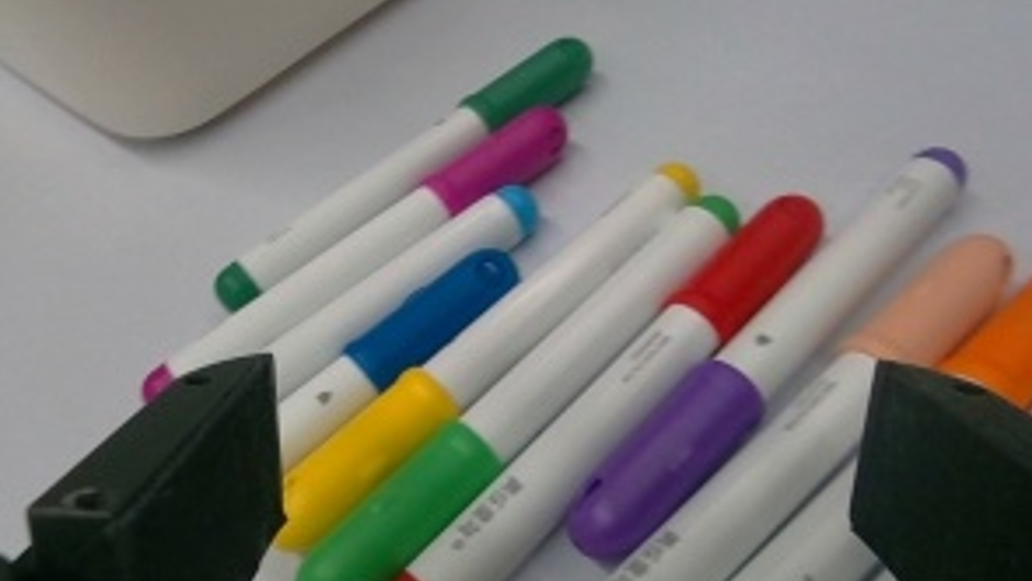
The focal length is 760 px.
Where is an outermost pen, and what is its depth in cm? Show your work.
Location: (540, 82)
Opposite edges: (214, 290), (589, 51)
Span in the image = √((589 - 214)² + (290 - 51)²) = 445 px
Physical span ≈ 13.5 cm
Distance = focal length · physical span / span in the image = 760 · 13.5 / 445 = 23.1 cm
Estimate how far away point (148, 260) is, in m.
0.231
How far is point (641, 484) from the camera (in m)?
0.148
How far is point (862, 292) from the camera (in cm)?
17.3
